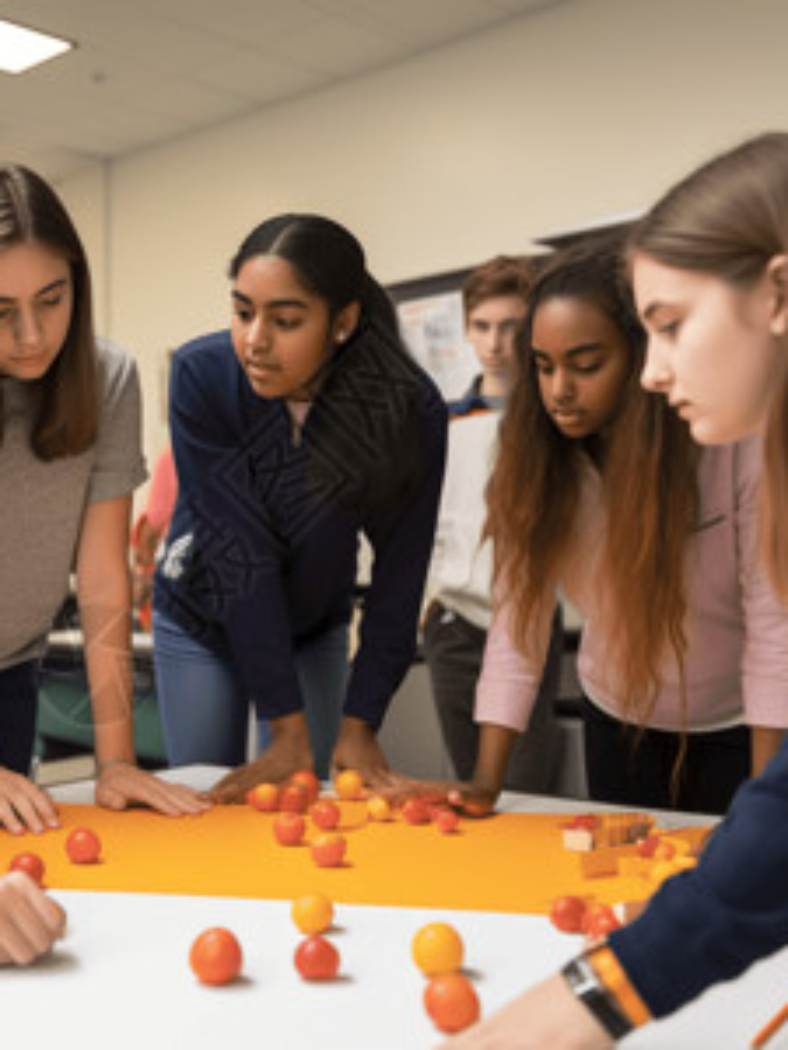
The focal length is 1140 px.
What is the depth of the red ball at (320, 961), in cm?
89.8
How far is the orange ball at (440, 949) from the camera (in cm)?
90.1
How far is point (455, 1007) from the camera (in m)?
0.80
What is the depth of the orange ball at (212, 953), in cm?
88.8
